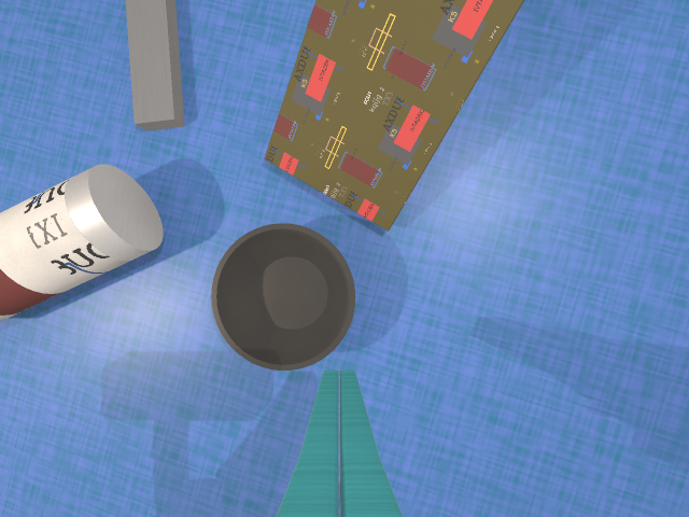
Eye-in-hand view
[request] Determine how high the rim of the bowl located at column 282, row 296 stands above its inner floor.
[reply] 24mm
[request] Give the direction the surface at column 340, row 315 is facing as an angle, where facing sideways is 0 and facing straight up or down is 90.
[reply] 31 deg
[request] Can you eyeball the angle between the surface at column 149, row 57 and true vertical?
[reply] 90 deg
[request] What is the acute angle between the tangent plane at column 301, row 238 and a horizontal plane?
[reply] 60 deg
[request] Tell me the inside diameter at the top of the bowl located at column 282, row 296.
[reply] 78mm
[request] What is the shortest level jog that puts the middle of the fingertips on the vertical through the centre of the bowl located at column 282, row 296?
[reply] 48mm
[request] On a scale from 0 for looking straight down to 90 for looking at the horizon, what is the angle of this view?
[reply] 5 deg
